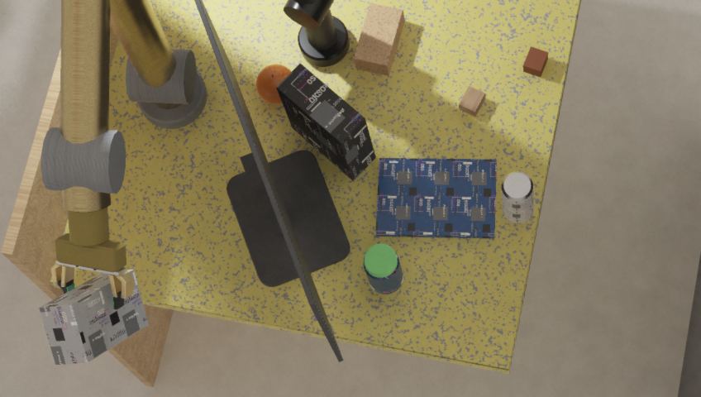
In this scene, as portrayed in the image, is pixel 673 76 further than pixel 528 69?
Yes

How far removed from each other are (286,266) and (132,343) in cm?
73.2

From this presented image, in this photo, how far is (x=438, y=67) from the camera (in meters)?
2.934

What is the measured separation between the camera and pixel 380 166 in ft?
9.422

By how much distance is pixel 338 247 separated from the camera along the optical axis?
283.6cm

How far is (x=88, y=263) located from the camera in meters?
2.493

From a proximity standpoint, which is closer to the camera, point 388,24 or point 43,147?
point 43,147

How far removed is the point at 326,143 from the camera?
109.93 inches

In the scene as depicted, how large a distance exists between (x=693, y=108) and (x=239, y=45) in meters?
1.248

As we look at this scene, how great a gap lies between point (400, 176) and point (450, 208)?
10.6 centimetres

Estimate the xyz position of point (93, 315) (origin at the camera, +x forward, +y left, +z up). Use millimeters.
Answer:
(2491, 393, -179)

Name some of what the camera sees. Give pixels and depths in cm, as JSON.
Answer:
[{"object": "can", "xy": [517, 197], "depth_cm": 269.9}, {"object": "jar", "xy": [383, 269], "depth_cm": 270.3}]

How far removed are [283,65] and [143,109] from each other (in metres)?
0.265

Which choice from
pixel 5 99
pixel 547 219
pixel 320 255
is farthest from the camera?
pixel 5 99

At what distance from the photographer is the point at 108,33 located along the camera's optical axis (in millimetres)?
2418

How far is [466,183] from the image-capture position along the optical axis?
9.332ft

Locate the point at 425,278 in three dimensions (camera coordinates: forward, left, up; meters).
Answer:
(2.811, -0.129, -0.138)

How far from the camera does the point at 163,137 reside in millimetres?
2949
